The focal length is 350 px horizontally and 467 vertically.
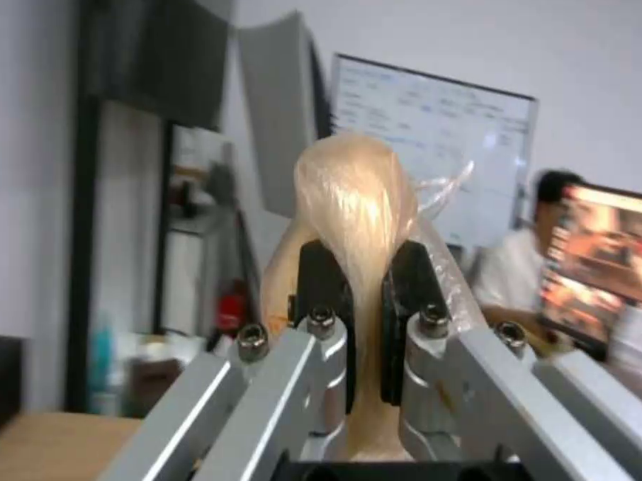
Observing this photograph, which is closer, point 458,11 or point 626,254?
point 626,254

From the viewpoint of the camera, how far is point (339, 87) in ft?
8.364

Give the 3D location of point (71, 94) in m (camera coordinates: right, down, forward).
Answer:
(-0.527, -0.231, 0.731)

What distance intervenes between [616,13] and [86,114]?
3617 mm

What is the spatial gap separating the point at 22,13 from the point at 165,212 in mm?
663

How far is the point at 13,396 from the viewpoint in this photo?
556mm

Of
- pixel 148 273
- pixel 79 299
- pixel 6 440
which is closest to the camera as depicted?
pixel 6 440

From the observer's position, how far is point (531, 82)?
2.704 metres

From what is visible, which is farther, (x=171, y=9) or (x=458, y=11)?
(x=458, y=11)

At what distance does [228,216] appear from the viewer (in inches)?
98.81

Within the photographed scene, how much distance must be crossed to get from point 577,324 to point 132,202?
1.452 m

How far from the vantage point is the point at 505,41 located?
2.646 metres

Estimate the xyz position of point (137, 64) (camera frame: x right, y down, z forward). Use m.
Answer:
(-0.380, -0.273, 0.715)

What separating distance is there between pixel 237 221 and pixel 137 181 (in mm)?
1505

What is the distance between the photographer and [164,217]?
1.223 metres

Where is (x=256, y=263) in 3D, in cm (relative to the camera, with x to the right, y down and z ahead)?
(-52.6, 13.5, 282.9)

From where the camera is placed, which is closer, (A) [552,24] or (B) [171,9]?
(B) [171,9]

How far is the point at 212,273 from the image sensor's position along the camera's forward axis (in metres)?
2.072

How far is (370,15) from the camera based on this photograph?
101.31 inches

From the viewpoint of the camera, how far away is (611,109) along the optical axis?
109.27 inches

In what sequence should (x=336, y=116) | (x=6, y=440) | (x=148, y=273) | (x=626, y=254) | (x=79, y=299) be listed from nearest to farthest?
(x=6, y=440) < (x=79, y=299) < (x=626, y=254) < (x=148, y=273) < (x=336, y=116)

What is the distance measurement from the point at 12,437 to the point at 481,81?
9.837 ft

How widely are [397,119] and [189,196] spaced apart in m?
1.576
